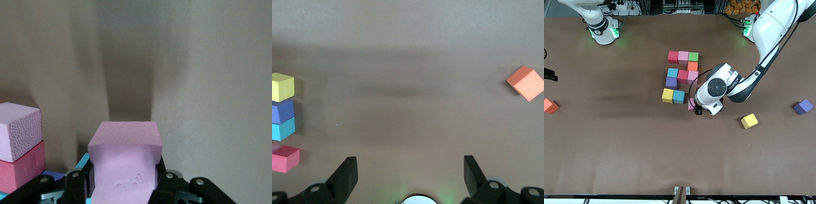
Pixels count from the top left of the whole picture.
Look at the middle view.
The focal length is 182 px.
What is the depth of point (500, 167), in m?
0.599
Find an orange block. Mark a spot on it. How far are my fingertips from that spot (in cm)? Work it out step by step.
Where the fingertips would meet: at (411, 158), depth ~ 16.4 cm
Orange block: at (527, 83), depth ~ 45.5 cm
Ahead = object depth - fingertip depth = 45.5 - 16.4 = 29.1 cm
Right of the fingertips ~ 27.5 cm
Down from the fingertips ~ -8.1 cm
Total distance = sqrt(ahead**2 + right**2 + down**2) = sqrt(29.1**2 + 27.5**2 + (-8.1)**2) = 40.8 cm
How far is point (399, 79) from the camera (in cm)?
53.5
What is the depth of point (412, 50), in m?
0.506
